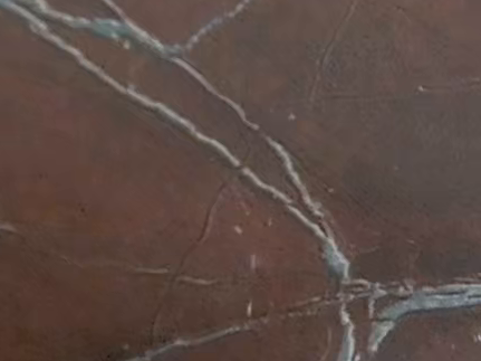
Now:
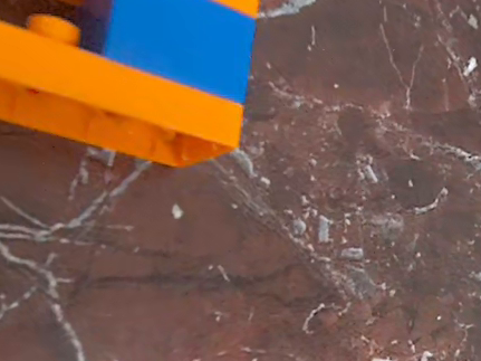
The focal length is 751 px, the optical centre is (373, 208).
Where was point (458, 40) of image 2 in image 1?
out of view
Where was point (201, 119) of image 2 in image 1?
out of view
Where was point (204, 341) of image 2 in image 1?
out of view
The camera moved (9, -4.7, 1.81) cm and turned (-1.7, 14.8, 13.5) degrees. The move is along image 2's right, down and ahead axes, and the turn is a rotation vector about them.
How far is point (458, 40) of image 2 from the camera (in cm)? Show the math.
In image 1: out of view, so can't triangulate
Estimated depth ≈ 25.5 cm
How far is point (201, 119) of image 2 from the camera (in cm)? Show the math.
In image 1: out of view, so can't triangulate
Estimated depth ≈ 16.0 cm
